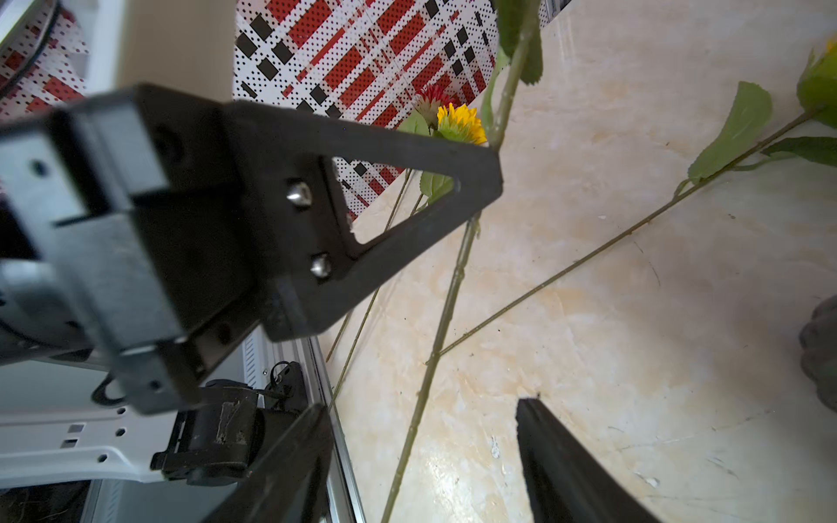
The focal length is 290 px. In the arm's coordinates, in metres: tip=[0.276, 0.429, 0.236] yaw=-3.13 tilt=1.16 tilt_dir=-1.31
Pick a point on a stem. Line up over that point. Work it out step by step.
Stem: at (763, 144)
Where the gripper would land: (546, 464)
Error right in the image ≈ 0.247 m
Error up in the image ≈ 0.224 m
Image right, in the arm's axes = (cos(yaw), sin(yaw)) = (cos(-3.13), sin(-3.13)) = (-1.000, -0.012)
Image up, in the arm's axes = (-sin(yaw), cos(yaw)) = (0.012, -1.000)
Move = error right * image right + error up * image up = 0.247 * (-1.000, -0.012) + 0.224 * (0.012, -1.000) = (-0.244, -0.227) m
New position = tip + move = (0.276, 0.429) + (-0.244, -0.227) = (0.032, 0.202) m
Length of the move = sqrt((-0.244)^2 + (-0.227)^2) = 0.333 m
Already lined up (within 0.02 m)? 0.333 >= 0.02, so no
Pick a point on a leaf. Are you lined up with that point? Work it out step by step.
Leaf: at (713, 157)
Where the gripper would land: (546, 464)
Error right in the image ≈ 0.212 m
Error up in the image ≈ 0.228 m
Image right, in the arm's axes = (cos(yaw), sin(yaw)) = (cos(-3.13), sin(-3.13)) = (-1.000, -0.012)
Image up, in the arm's axes = (-sin(yaw), cos(yaw)) = (0.012, -1.000)
Move = error right * image right + error up * image up = 0.212 * (-1.000, -0.012) + 0.228 * (0.012, -1.000) = (-0.209, -0.231) m
New position = tip + move = (0.276, 0.429) + (-0.209, -0.231) = (0.067, 0.198) m
Length of the move = sqrt((-0.209)^2 + (-0.231)^2) = 0.312 m
Lined up (within 0.02 m)? 0.312 >= 0.02, so no
